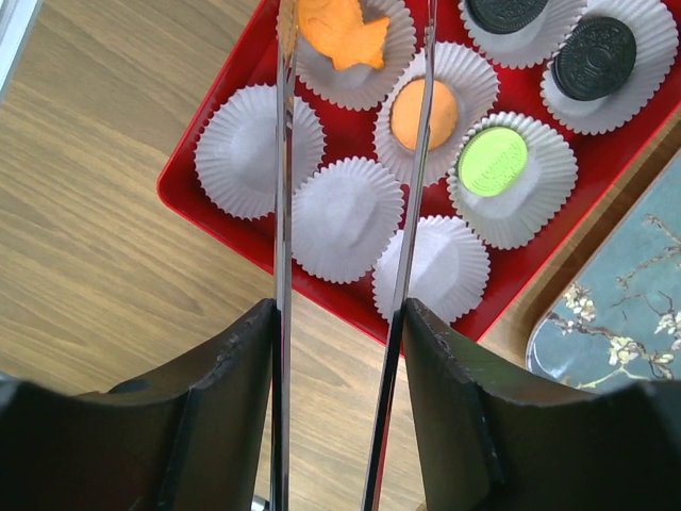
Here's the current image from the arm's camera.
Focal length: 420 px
Prompt: Would turning the camera to the left make the tray at pixel (609, 334) drift toward the edge of the frame?
A: no
B: yes
Response: B

Prompt: If the camera pans steadily, which direction, right or left, keeps the red box at pixel (603, 154) in view the longest?
A: left
B: right
Response: B

